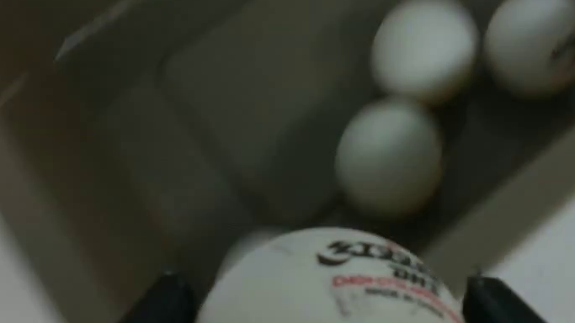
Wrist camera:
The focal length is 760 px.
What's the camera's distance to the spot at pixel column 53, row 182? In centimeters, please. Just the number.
23.4
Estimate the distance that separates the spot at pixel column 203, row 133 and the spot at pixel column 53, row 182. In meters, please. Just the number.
0.105
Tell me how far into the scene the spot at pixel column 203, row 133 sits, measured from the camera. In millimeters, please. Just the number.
331
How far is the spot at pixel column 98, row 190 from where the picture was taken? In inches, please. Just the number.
11.3
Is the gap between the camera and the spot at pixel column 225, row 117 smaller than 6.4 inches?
Nope
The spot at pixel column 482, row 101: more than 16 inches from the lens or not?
Nope
